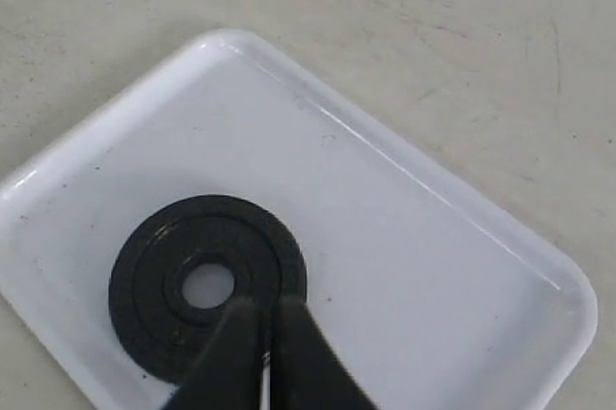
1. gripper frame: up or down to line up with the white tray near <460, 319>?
down
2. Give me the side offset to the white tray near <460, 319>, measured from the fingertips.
right by 8.8 cm
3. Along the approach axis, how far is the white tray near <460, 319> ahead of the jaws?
~16.6 cm
